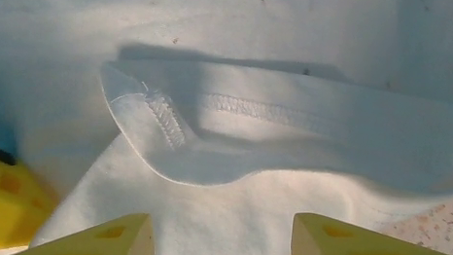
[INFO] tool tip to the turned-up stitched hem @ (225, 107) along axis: 3 inches
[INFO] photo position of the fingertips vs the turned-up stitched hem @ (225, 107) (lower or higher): lower
